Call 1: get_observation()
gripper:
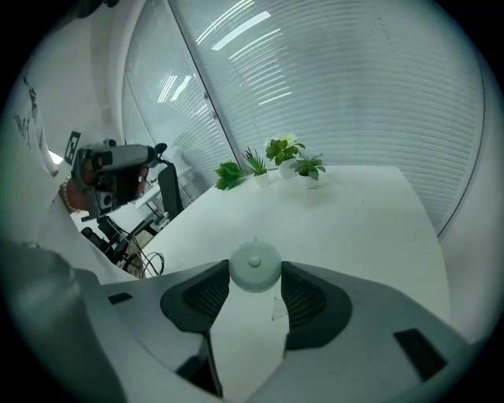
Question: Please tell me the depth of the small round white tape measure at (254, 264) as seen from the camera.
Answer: 3.8 inches.

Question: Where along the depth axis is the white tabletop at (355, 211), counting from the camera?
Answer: 7.7 inches.

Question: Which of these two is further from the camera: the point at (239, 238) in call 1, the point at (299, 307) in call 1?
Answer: The point at (239, 238) in call 1.

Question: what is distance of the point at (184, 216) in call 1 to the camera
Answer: 19.1 inches.

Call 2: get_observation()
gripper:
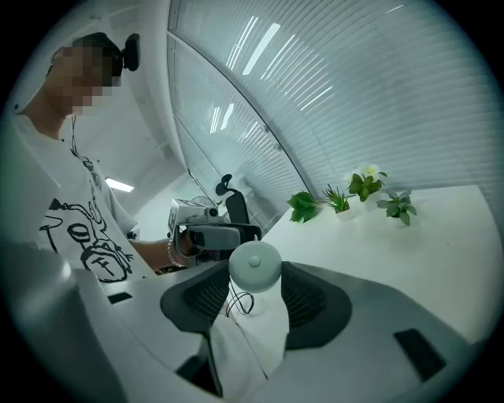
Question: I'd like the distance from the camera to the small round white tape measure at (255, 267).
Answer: 4.0 inches.

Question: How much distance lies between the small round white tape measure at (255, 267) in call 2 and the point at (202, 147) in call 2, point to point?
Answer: 64.6 inches.

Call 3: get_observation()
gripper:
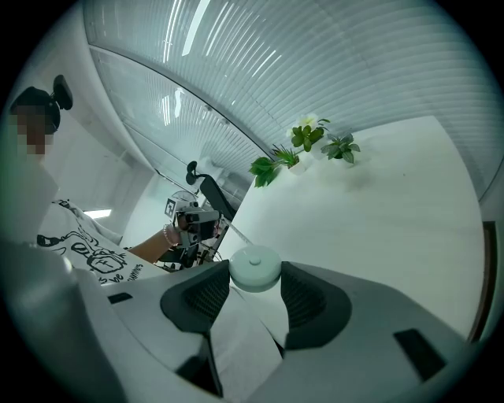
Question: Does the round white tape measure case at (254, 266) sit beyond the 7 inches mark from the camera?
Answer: No.

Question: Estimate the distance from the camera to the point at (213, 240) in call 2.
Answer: 5.9 inches.

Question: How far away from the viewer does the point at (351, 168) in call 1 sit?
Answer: 11.9 inches.

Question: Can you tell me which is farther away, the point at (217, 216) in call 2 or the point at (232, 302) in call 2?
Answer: The point at (232, 302) in call 2.

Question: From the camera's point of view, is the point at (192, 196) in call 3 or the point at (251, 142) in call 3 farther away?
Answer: The point at (192, 196) in call 3.

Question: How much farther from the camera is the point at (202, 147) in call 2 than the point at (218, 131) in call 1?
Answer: 31.7 inches.

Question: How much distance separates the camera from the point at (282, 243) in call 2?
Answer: 18.9 inches.

